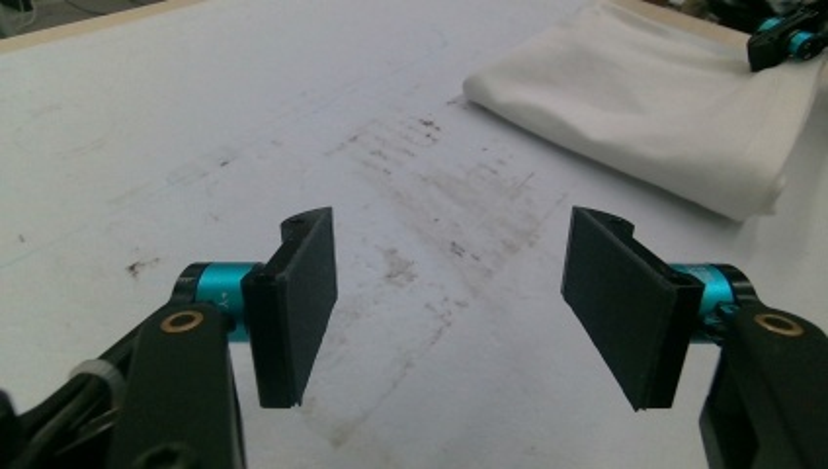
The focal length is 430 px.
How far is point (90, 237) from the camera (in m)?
0.195
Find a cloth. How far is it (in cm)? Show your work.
Pixel: (645, 98)
Edge pixels: (543, 32), (795, 142)
Size in pixels = √((795 - 543)² + (142 - 32)²) = 275 px
Physical size ≈ 18.4 cm
Distance from the camera = focal length · physical size / size in pixels = 430 · 18.4 / 275 = 28.8 cm
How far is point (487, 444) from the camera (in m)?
0.148
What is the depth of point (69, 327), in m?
0.165
